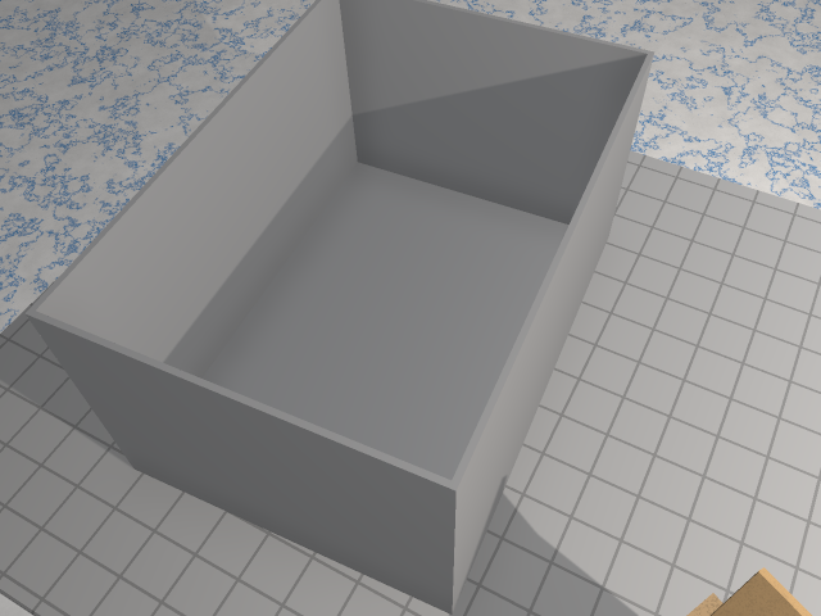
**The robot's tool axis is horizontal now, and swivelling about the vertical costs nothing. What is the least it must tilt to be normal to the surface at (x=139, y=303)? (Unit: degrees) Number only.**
0

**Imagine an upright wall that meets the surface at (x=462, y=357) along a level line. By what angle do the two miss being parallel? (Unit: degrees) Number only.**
90

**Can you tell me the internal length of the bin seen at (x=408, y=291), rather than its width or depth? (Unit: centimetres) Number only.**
40

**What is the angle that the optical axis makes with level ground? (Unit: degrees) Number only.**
53

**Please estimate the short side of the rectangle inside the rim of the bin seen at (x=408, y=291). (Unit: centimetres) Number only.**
28

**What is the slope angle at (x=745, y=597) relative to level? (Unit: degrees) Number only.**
40

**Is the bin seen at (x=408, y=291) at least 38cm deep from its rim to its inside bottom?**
No

